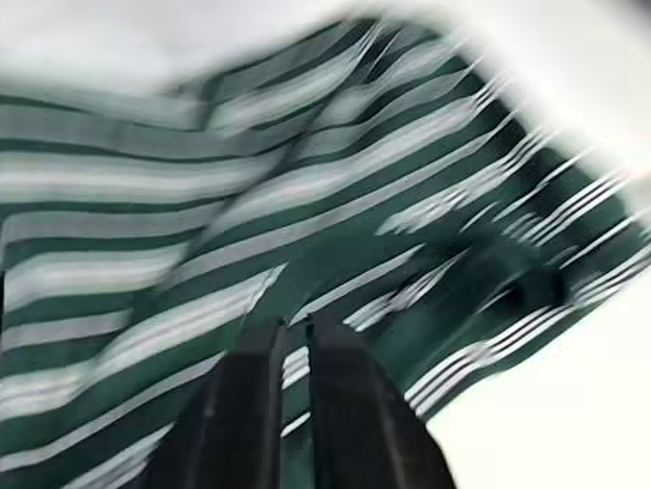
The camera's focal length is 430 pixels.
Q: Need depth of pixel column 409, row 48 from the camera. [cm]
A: approximately 30.4 cm
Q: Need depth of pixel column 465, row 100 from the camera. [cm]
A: approximately 28.6 cm
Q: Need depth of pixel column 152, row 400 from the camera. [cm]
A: approximately 16.2 cm
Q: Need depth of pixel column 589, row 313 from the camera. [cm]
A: approximately 22.3 cm
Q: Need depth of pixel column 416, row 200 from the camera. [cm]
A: approximately 24.3 cm
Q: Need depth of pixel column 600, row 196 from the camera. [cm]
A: approximately 25.6 cm
